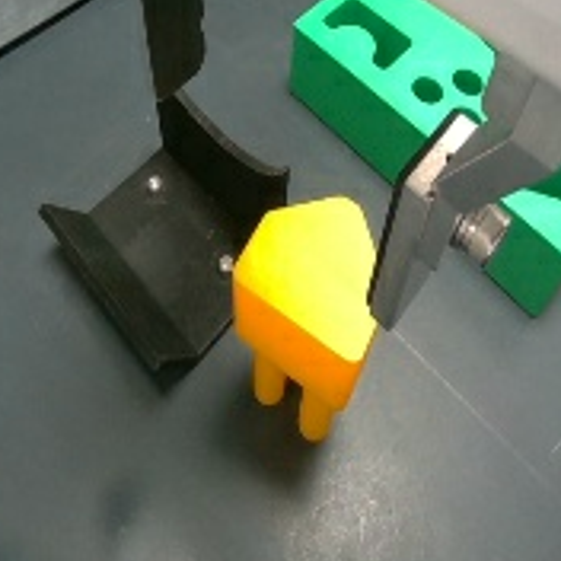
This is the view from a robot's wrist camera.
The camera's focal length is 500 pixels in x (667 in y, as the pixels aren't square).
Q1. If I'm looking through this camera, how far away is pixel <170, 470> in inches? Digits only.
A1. 11.1

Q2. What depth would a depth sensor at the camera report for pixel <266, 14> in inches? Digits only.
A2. 18.2

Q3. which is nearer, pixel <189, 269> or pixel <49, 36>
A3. pixel <189, 269>

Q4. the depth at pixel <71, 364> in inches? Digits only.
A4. 12.0

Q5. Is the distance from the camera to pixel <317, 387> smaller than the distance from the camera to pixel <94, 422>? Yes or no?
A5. yes

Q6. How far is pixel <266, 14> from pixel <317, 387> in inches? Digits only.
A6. 12.8

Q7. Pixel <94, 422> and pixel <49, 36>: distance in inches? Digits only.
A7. 11.3

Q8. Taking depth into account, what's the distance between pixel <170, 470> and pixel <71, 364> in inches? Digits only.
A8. 3.3

